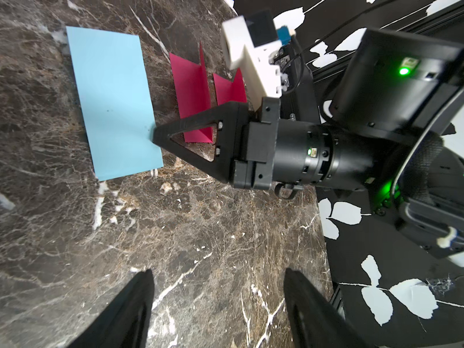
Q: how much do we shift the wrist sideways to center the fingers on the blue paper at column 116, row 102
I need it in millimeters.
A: Left: 94 mm
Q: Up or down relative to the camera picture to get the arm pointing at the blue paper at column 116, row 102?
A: Up
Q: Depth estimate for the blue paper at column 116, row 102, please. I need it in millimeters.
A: 177 mm
